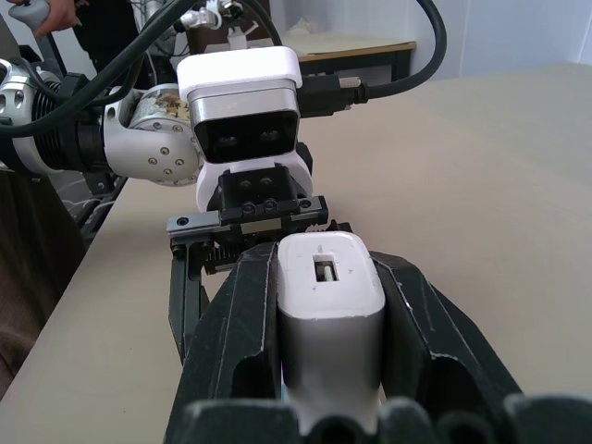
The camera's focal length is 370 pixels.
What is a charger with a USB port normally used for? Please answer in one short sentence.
It is normally used to supply power to electronic devices.
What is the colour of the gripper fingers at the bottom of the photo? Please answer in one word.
Black
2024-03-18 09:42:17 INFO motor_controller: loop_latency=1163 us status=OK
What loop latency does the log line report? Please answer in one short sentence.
The reported loop latency is 1163 us.
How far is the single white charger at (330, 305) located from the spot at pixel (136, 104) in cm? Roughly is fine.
24
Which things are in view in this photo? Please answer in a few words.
Robot arm, grippers, white charger, cables, table
